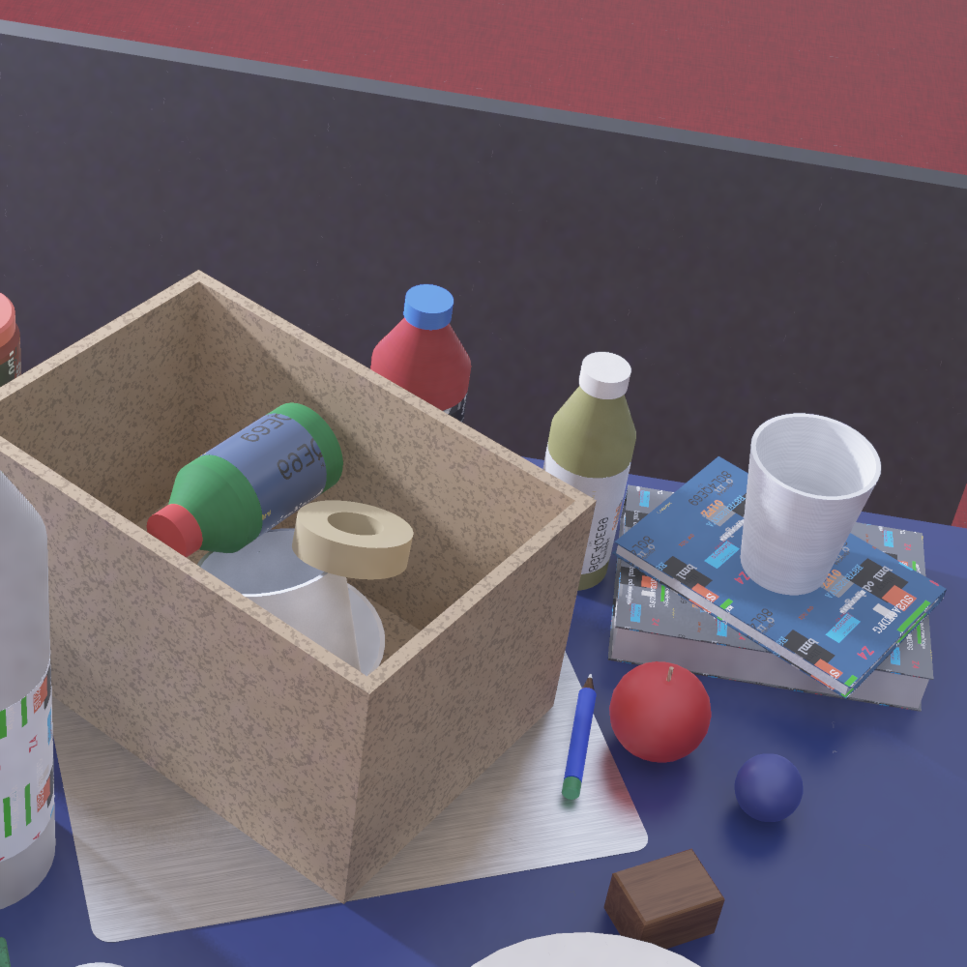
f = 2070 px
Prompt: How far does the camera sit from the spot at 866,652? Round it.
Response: ~1.3 m

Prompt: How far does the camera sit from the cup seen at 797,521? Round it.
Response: ~1.3 m

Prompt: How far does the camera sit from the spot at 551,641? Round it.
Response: ~1.2 m

